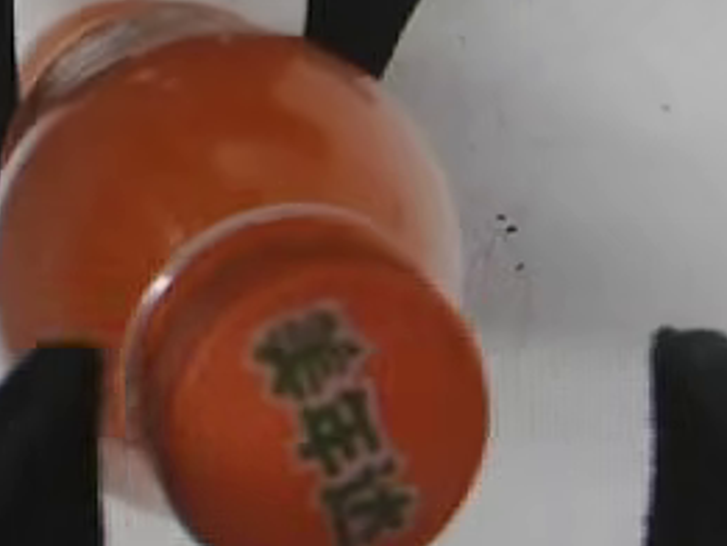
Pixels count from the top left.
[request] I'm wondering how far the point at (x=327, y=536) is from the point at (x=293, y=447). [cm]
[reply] 0.9 centimetres
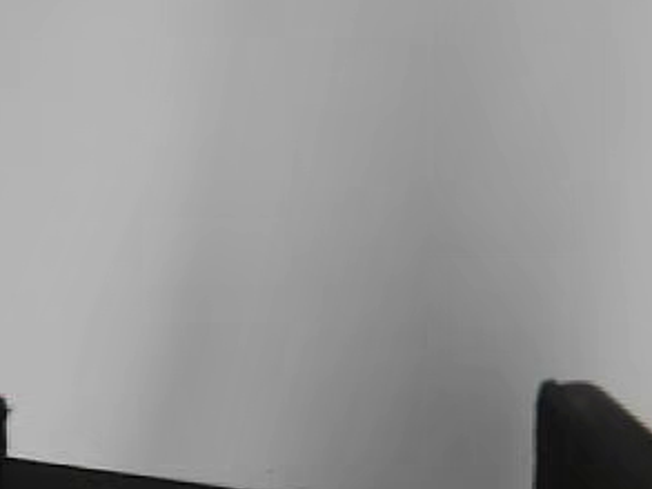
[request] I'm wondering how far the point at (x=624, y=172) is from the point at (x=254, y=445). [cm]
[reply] 13.9 centimetres
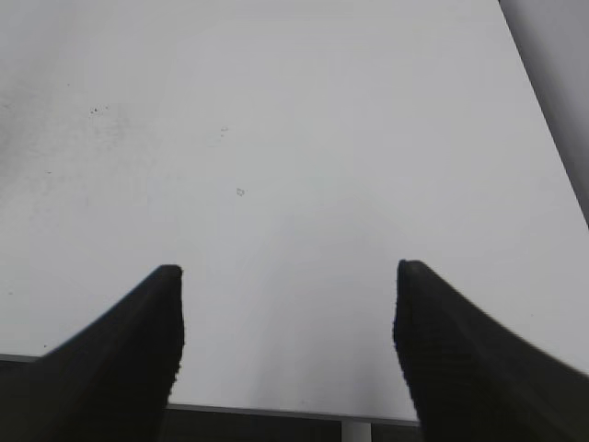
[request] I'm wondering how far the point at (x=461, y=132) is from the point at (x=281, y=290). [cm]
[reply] 26.5 centimetres
